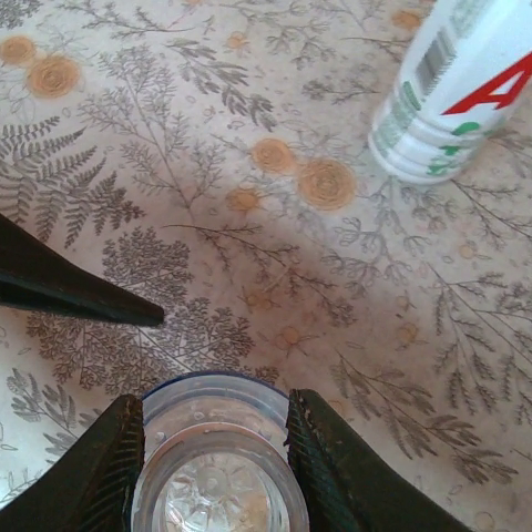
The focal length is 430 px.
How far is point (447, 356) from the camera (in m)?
0.245
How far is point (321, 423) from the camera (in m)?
0.073
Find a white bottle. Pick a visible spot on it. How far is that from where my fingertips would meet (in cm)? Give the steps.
Where the fingertips would meet: at (214, 414), depth ~ 9.6 cm
White bottle: at (476, 52), depth ~ 18.6 cm
Forward = object depth - fingertip depth = 18.6 - 9.6 = 9.0 cm
Right of the fingertips ~ 11.6 cm
Down from the fingertips ~ -12.7 cm
Straight-line distance = sqrt(forward**2 + right**2 + down**2) = sqrt(9.0**2 + 11.6**2 + (-12.7)**2) = 19.4 cm
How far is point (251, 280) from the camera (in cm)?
26.2
